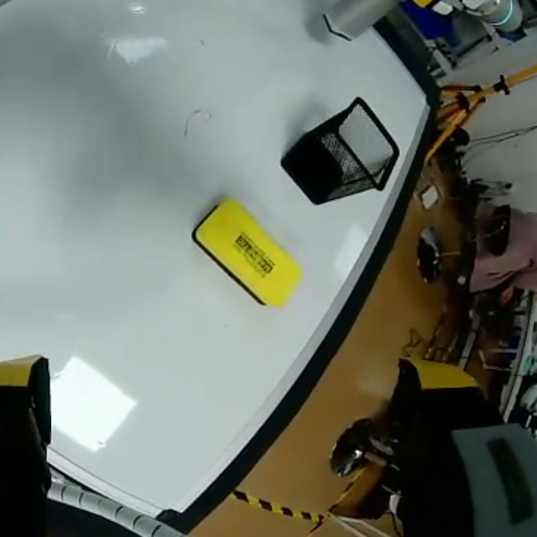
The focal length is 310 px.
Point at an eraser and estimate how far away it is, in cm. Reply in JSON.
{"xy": [249, 253], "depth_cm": 28.3}
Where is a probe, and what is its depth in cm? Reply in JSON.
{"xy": [370, 8], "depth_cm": 28.2}
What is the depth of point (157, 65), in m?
0.30
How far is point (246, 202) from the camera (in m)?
0.32
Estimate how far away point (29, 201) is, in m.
0.24
